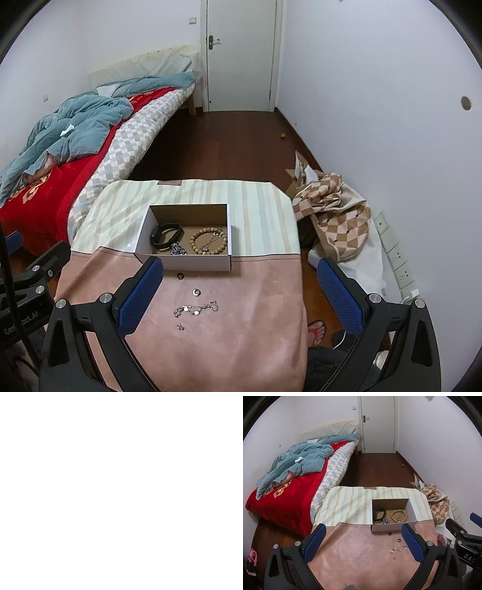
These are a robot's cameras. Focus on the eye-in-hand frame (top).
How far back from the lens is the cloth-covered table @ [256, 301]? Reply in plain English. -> Seen from the camera, the cloth-covered table @ [256, 301] lies at a depth of 307 mm.
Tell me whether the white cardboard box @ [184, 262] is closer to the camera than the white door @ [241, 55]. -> yes
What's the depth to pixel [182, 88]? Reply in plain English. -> The camera's distance to pixel [182, 88] comes out to 1393 mm.
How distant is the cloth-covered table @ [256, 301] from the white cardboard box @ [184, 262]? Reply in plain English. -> The 3D distance between the white cardboard box @ [184, 262] and the cloth-covered table @ [256, 301] comes to 150 mm.
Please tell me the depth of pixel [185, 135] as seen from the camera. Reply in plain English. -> Measured from the camera, pixel [185, 135] is 1693 mm away.
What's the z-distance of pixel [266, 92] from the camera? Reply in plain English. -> The z-distance from the camera to pixel [266, 92] is 2030 mm.
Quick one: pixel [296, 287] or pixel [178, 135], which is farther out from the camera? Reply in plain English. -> Given pixel [178, 135] and pixel [296, 287], the farther one from the lens is pixel [178, 135].
